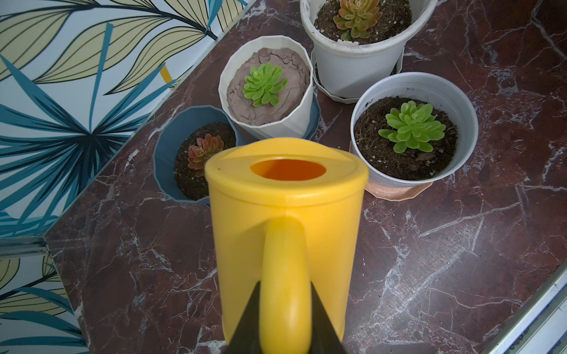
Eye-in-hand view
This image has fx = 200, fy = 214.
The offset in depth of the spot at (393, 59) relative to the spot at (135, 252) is -0.128 metres.
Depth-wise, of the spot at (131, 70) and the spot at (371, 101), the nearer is the spot at (371, 101).
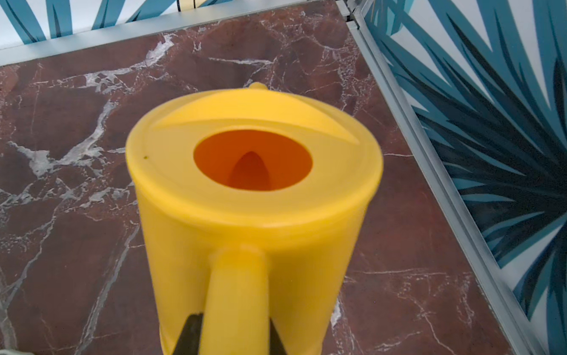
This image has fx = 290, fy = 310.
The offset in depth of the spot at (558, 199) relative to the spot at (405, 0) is -0.066 metres.
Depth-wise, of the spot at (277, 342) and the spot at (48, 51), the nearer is the spot at (277, 342).
